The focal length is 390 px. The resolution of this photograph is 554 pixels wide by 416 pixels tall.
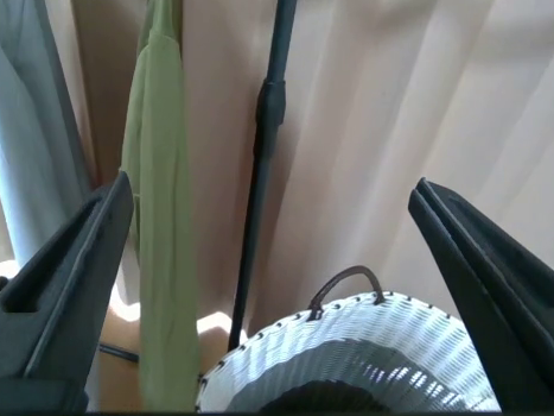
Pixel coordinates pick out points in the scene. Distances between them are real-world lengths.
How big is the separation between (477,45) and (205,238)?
62.4 cm

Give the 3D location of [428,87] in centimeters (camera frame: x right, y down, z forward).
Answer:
(23.4, -18.7, 61.7)

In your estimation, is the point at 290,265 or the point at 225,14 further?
the point at 290,265

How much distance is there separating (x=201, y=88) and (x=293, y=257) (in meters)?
0.409

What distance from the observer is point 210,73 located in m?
0.655

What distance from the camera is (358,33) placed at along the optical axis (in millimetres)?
580

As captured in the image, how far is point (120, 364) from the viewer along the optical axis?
1.005m

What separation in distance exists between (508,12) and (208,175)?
1.788ft

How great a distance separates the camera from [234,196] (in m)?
0.799

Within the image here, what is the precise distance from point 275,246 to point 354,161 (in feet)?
0.871

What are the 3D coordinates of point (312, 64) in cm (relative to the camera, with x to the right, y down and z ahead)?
(5.5, -22.4, 61.1)

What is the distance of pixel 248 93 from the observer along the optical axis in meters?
0.663

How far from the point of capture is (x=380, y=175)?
721mm

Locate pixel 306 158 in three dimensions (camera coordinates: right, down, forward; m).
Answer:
(0.053, -0.090, 0.714)

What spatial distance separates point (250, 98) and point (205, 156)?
154 millimetres

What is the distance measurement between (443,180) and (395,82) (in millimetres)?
204

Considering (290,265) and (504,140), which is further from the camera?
(290,265)

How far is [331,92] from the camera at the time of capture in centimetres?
63.4

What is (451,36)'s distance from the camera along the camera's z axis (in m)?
0.571

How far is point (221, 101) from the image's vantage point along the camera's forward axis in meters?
0.681
